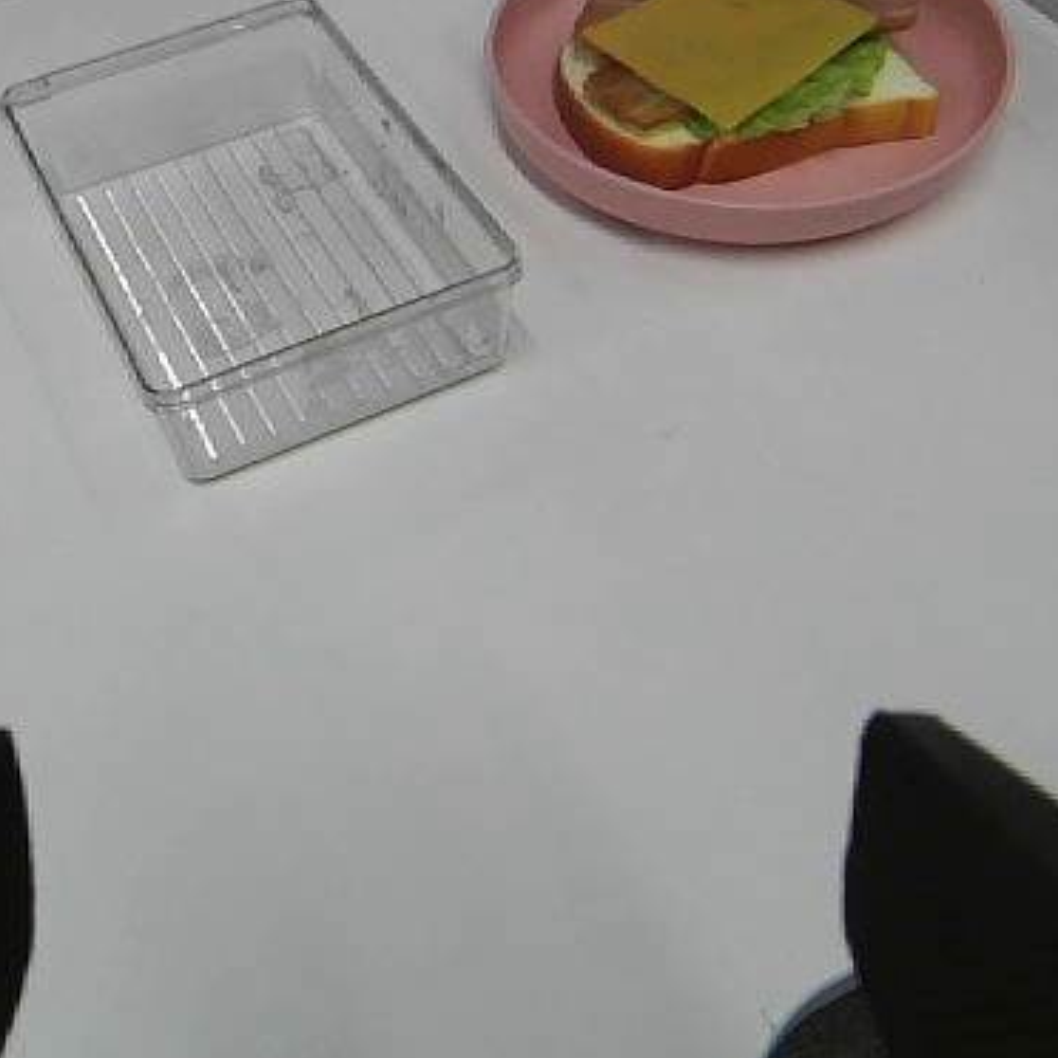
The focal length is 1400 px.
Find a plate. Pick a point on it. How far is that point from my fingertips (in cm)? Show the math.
Where the fingertips would meet: at (431, 818), depth ~ 12.1 cm
Plate: at (857, 186), depth ~ 54.6 cm
Forward = object depth - fingertip depth = 54.6 - 12.1 = 42.5 cm
Right of the fingertips ~ 16.5 cm
Down from the fingertips ~ -13.4 cm
Distance = sqrt(forward**2 + right**2 + down**2) = sqrt(42.5**2 + 16.5**2 + (-13.4)**2) = 47.5 cm
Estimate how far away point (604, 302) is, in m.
0.52
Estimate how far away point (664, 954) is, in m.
0.36
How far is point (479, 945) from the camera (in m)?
0.36
